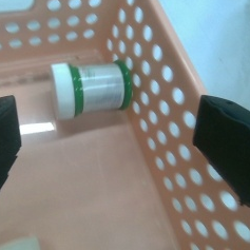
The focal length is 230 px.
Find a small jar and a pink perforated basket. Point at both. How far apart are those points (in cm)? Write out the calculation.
Small jar: at (92, 88), depth: about 16.1 cm
Pink perforated basket: at (166, 128), depth: about 14.7 cm
Difference in the image plane: about 5.5 cm
Depth difference = 16.1 - 14.7 = 1.4 cm
Total distance = sqrt(difference in the image plane^2 + depth difference^2) = sqrt(5.5^2 + 1.4^2) = 5.7 cm
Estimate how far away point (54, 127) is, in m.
0.180
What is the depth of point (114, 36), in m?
0.181
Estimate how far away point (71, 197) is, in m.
0.165
